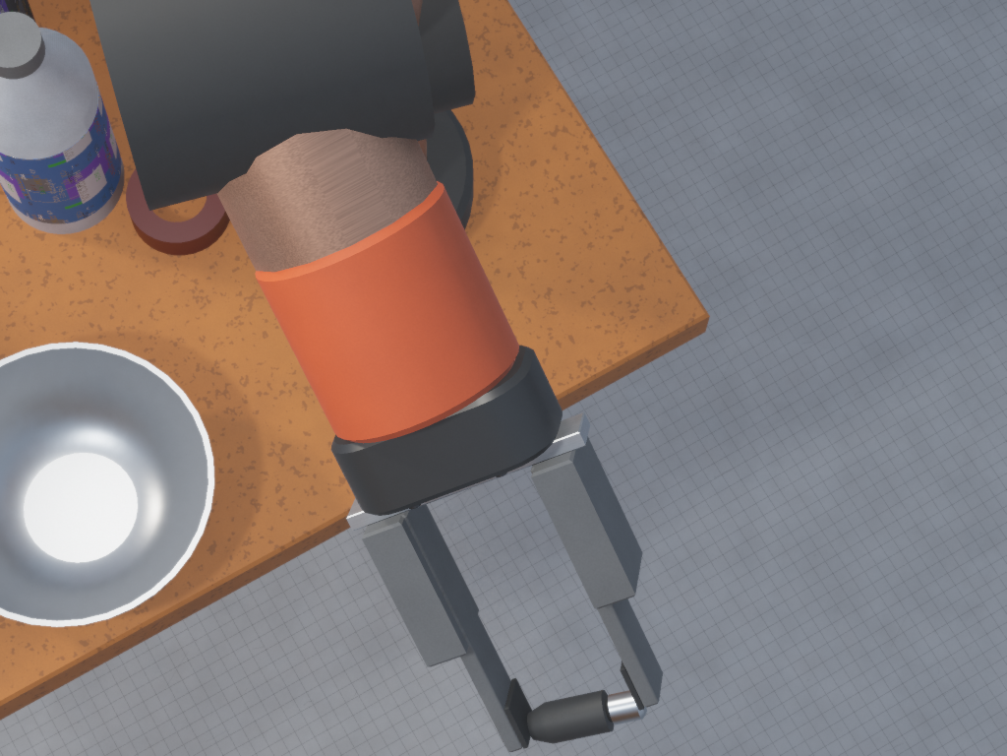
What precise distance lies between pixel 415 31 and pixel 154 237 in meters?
0.55

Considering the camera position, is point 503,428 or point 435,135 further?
point 435,135

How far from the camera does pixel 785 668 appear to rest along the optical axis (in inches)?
87.27

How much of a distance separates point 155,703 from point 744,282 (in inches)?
26.71

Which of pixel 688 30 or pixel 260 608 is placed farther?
pixel 688 30

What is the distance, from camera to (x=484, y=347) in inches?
33.14

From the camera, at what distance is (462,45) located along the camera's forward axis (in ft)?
3.71

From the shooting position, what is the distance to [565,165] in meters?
1.36

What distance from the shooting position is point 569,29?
2.42 metres

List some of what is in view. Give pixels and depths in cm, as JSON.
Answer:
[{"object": "plug", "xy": [582, 716], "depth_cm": 90.5}]

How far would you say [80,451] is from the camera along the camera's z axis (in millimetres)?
1297

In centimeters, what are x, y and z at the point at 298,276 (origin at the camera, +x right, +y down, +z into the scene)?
(-6.9, -3.4, 82.4)

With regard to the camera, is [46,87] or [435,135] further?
[435,135]

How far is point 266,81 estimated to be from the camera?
78.9 centimetres

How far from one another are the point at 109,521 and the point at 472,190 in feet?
0.86

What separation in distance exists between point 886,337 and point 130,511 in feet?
3.87

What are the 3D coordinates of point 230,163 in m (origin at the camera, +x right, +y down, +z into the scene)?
(-0.090, -0.071, 0.808)

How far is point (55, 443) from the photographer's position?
4.254 feet
